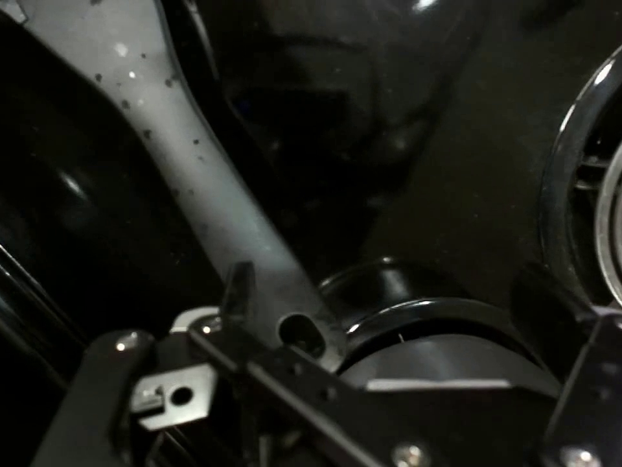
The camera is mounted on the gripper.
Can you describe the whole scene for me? The view looks onto a dark, shiny black surface with a long grey speckled piece, shaped like a handle, reaching in from the upper left. Round shapes with glossy black rims sit at the right edge and near the bottom. Black mechanical parts with shiny screws, probably the gripper, fill the bottom of the picture.
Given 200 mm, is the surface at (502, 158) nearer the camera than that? No.
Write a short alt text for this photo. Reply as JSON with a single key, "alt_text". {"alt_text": "A long grey object with dark specks lies over a glossy black surface, with black gripper parts along the bottom edge."}
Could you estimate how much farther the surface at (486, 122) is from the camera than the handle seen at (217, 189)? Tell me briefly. 99 mm.
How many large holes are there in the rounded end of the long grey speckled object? Just one
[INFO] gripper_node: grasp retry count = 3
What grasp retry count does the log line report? The log line reports a grasp retry count of 3.
